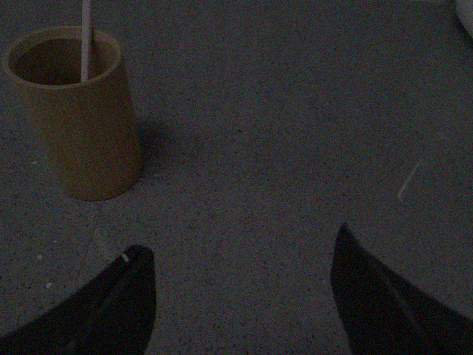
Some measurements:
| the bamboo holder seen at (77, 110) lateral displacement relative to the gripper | Left: 11.4cm. |
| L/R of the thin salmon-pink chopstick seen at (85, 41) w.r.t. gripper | Left. |
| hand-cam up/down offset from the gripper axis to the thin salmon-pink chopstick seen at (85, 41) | Up: 6.3cm. |
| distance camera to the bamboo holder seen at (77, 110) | 25.8cm. |
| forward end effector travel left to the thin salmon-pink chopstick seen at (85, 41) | 20.4cm. |
